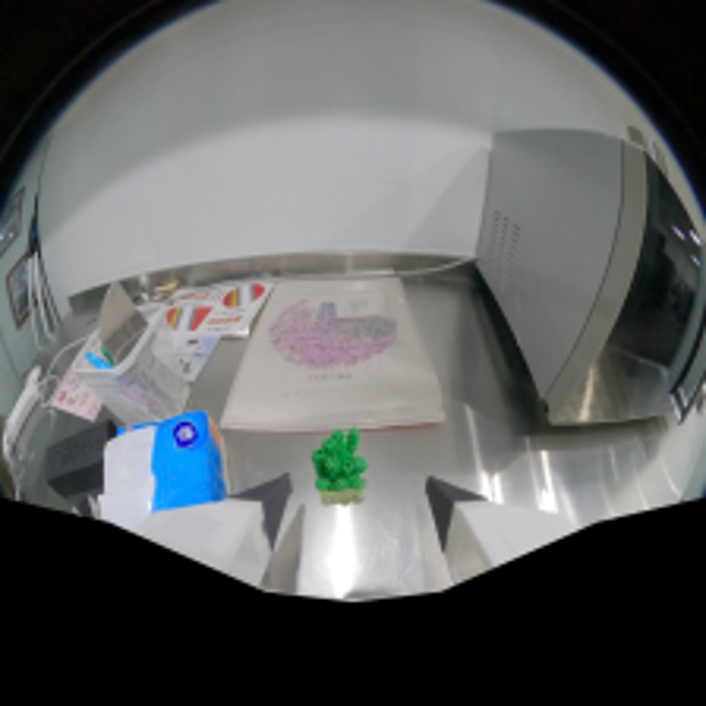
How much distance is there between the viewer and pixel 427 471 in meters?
0.19

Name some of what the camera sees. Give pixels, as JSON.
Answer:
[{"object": "grey metal cabinet", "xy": [587, 275]}, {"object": "blue-and-white box", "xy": [171, 468]}, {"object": "shiny steel worktop", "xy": [474, 449]}]

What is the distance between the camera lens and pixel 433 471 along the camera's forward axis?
0.19 metres
